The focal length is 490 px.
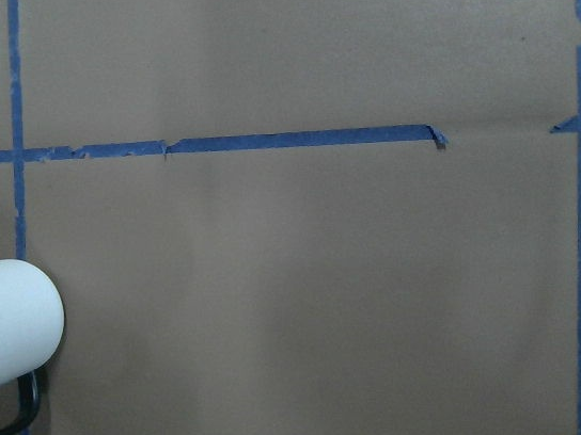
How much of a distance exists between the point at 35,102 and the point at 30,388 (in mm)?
216

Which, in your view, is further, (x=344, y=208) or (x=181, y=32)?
(x=181, y=32)

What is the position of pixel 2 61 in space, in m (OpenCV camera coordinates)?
(-0.226, -0.123, 0.381)

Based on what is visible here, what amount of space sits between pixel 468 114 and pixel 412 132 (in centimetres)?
3.4

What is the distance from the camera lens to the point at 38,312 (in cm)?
34.3

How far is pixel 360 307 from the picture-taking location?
323 millimetres

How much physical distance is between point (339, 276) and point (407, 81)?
0.433 ft

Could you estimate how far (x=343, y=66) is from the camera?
0.324 meters

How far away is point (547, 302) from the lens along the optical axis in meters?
0.298

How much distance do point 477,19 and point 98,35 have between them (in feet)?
0.862

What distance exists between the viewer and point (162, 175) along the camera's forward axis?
13.87 inches

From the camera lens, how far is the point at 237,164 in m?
0.340

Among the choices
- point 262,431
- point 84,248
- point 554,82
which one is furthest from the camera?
point 84,248

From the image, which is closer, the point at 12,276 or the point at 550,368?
the point at 550,368

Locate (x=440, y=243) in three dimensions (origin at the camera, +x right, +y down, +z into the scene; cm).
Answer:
(9.4, 1.6, 31.1)

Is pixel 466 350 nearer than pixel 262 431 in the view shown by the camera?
Yes

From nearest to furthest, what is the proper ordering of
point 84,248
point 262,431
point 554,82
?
point 554,82 < point 262,431 < point 84,248

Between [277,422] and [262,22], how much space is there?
273 millimetres

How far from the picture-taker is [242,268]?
34.0 centimetres

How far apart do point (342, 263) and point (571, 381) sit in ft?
0.496

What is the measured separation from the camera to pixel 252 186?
33.8cm

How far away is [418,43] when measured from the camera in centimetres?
31.3

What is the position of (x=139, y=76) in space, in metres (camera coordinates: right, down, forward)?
(-0.110, -0.103, 0.356)
